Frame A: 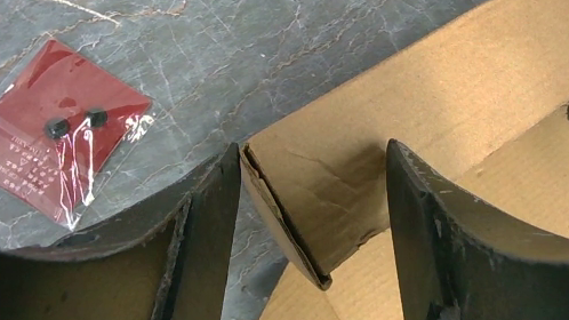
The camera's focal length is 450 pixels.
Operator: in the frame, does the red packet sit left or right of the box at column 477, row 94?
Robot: Left
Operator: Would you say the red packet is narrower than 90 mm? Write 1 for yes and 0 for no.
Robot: 1
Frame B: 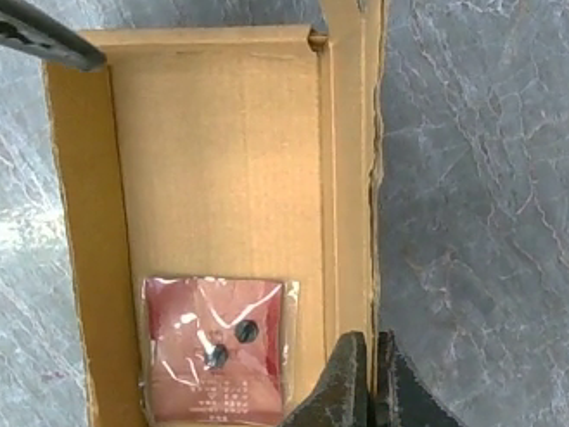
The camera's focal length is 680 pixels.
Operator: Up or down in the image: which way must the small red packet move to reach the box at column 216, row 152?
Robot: Up
